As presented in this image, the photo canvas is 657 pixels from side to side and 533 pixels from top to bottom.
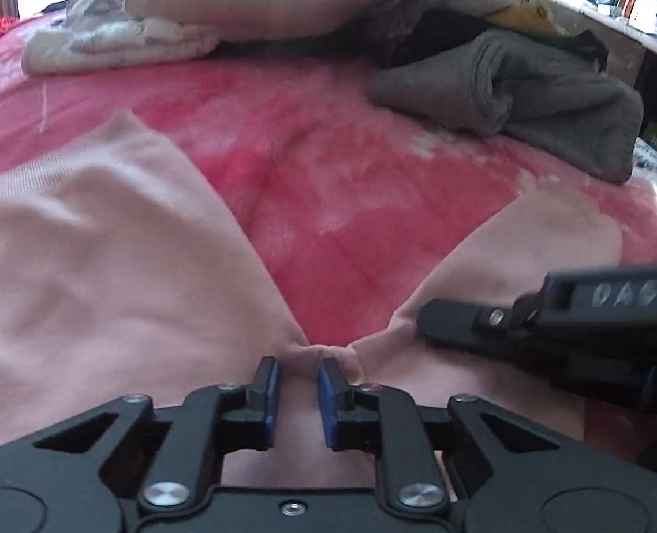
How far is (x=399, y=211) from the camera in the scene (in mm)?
231

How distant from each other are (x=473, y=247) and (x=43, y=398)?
0.197m

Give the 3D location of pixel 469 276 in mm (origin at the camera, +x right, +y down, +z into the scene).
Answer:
(64, 5, 189)

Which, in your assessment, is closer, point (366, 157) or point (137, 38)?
point (366, 157)

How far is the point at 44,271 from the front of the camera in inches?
6.34

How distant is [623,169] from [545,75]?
0.108m

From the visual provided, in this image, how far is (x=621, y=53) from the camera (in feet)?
2.556

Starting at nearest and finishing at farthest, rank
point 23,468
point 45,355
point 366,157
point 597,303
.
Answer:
1. point 23,468
2. point 597,303
3. point 45,355
4. point 366,157

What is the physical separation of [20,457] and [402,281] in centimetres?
16.7

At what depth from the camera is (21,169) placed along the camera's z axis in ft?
0.663

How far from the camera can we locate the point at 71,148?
22.0cm

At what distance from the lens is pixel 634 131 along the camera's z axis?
29.8cm

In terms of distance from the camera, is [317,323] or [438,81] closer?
[317,323]

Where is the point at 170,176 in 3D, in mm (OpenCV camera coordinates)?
(-78, -45, 198)

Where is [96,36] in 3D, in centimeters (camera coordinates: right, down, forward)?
(-22.4, -23.0, 33.3)

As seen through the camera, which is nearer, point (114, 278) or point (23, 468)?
point (23, 468)

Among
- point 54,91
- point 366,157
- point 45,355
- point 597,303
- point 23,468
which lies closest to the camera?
point 23,468

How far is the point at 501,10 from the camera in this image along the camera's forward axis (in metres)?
0.302

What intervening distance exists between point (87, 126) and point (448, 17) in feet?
0.981

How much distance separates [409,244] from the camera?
21.4cm

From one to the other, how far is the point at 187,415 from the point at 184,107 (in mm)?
261

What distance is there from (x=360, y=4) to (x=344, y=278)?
251 mm

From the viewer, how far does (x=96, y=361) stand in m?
0.141
